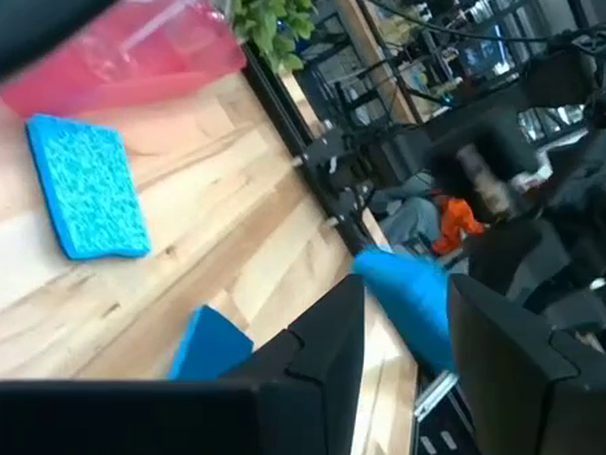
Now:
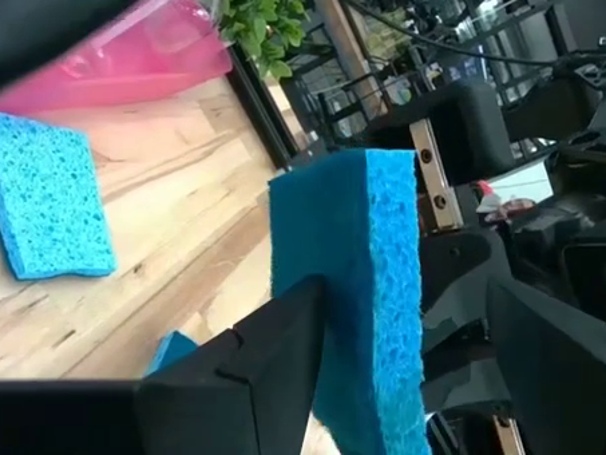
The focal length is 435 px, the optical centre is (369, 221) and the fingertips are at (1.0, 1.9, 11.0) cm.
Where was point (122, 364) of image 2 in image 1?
[160, 334]
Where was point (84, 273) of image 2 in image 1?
[125, 254]
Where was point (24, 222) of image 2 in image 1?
[72, 210]
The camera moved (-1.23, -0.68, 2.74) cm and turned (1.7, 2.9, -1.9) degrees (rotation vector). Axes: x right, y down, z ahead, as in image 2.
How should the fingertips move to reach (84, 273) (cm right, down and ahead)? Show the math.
Same point in image 1: (125, 254)
Lens distortion: small
With the camera's turn undone = (125, 254) rotated by (-1.7, -2.9, 1.9) degrees = (93, 259)
Shift in y = 259 - 273 = -14 px
Pixels from centre = 259 - 221 = 38 px
Depth = (focal length × move down - pixels from centre × move ahead) / shift = (435 × (-0.68) - 38 × 2.74) / (-14) = (-295.8 - 104.12) / (-14) = -399.92 / (-14) = 28.6 cm
Right of the camera ≈ -18.9 cm
Down from the camera ≈ 3.5 cm
From the fingertips = (right, down, depth) - fingertips = (-18.9, 3.5, 28.6) - (1.0, 1.9, 11.0) = (-19.9, 1.6, 17.6) cm
Would the fingertips close on that exact spot? no
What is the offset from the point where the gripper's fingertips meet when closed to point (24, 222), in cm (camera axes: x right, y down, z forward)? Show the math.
Same point in image 1: (72, 210)
Lens distortion: small
With the camera's turn undone = (72, 210) rotated by (-1.7, -2.9, 1.9) degrees = (39, 212)
Shift in x = 39 - 24 = 15 px
Pixels from centre = 39 - 369 = -330 px
Depth = (focal length × move right - pixels from centre × move ahead) / shift = (435 × (-1.23) - (-330) × 2.74) / 15 = (-535.05 - (-904.2)) / 15 = 369.15 / 15 = 24.6 cm
Right of the camera ≈ -19.8 cm
Down from the camera ≈ 0.1 cm
From the fingertips = (right, down, depth) - fingertips = (-19.8, 0.1, 24.6) - (1.0, 1.9, 11.0) = (-20.8, -1.8, 13.6) cm
Would the fingertips close on that exact spot? no
